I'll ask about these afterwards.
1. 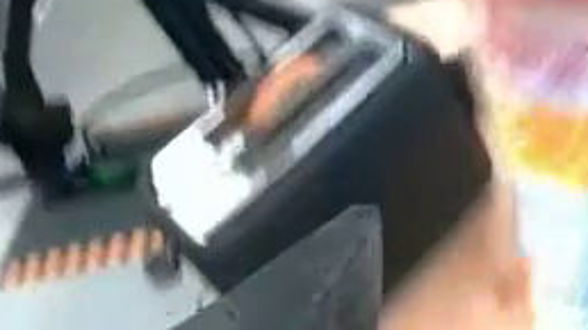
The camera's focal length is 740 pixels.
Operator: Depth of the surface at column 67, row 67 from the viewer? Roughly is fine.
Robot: I'd estimate 294 cm.
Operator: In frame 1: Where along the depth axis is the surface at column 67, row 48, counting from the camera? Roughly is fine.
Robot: I'd estimate 304 cm.
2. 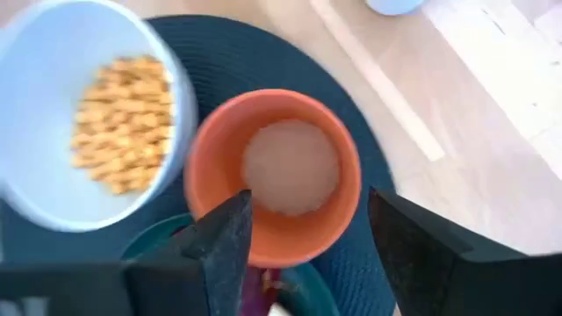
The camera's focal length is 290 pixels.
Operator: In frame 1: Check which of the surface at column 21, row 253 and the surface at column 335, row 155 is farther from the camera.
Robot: The farther one is the surface at column 21, row 253.
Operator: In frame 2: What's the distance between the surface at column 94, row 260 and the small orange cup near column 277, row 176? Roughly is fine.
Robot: I'd say 19 cm.
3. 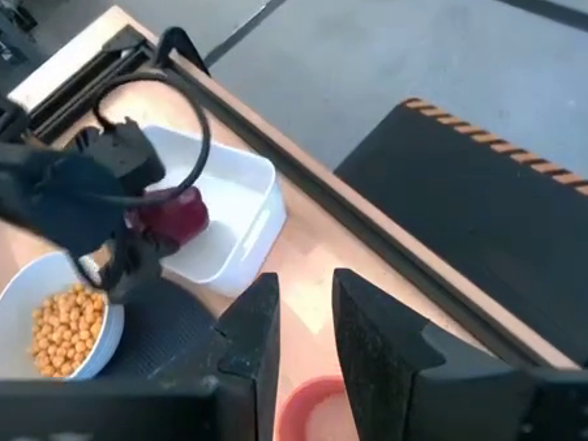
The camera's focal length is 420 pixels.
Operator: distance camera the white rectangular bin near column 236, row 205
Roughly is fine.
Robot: About 50 cm.
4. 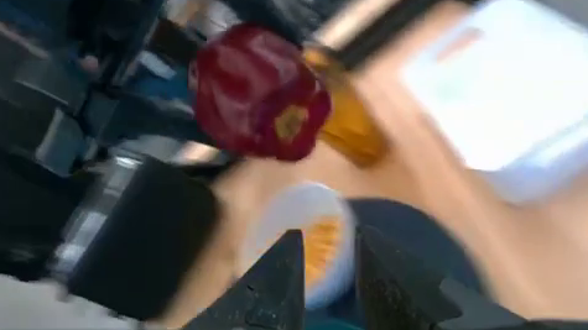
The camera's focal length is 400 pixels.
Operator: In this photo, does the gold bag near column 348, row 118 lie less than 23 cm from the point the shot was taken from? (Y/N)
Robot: N
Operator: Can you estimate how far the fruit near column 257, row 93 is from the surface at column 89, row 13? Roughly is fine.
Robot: The distance is about 9 cm.
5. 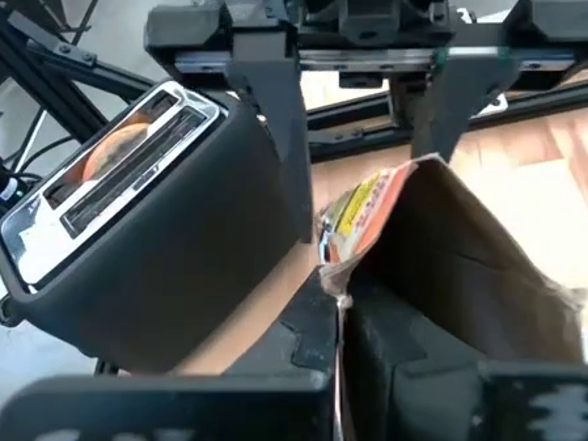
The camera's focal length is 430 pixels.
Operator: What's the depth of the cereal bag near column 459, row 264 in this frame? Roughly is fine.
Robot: About 11 cm.
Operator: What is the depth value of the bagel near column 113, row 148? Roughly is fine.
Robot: Roughly 35 cm from the viewpoint.
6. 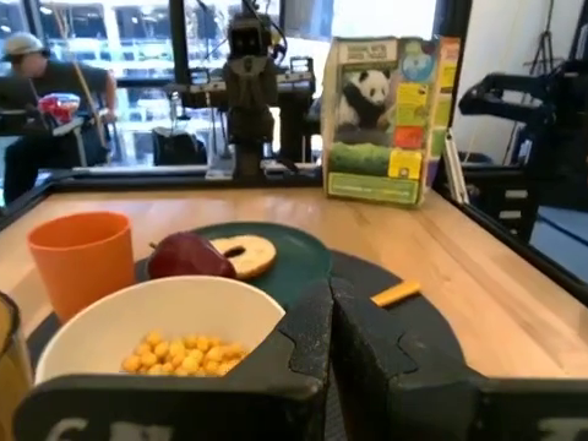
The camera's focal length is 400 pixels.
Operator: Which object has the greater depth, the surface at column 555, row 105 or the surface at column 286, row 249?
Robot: The farther one is the surface at column 555, row 105.
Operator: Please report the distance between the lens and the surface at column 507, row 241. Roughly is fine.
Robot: Around 55 cm.
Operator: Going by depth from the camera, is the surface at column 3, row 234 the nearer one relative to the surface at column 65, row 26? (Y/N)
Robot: Y
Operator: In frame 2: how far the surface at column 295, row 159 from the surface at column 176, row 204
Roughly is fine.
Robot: The distance is about 11 cm.
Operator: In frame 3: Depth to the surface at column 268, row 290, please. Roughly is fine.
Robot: Roughly 9 cm.
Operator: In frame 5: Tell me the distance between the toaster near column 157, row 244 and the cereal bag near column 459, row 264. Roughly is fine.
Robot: The distance is about 26 cm.
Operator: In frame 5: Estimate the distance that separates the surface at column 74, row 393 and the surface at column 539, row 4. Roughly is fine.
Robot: approx 19 cm
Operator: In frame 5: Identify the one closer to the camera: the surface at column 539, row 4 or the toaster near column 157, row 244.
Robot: The surface at column 539, row 4 is the nearer one.
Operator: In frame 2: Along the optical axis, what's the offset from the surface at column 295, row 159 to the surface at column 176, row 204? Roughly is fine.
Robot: 4 cm farther.
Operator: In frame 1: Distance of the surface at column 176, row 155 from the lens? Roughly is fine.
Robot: It's 58 cm away.
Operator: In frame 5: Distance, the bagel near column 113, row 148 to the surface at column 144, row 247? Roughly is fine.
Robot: They're about 10 cm apart.
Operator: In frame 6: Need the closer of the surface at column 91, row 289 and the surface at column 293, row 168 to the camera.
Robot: Pretty sure it's the surface at column 91, row 289.
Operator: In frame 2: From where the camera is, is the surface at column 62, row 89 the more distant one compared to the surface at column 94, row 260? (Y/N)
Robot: N
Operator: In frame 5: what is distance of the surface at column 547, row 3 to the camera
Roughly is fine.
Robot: Somewhere near 15 cm.
